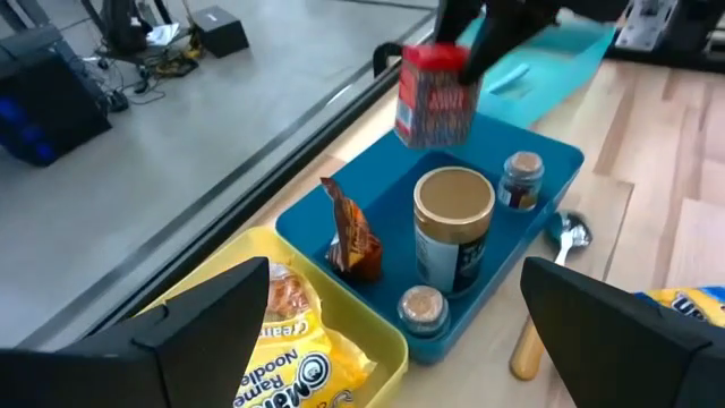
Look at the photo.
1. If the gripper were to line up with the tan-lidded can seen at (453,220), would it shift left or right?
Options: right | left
right
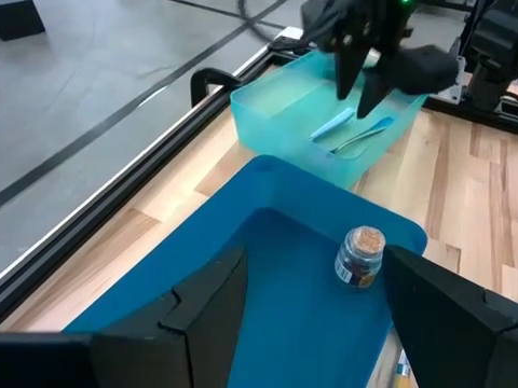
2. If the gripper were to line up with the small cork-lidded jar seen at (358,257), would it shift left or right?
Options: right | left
right
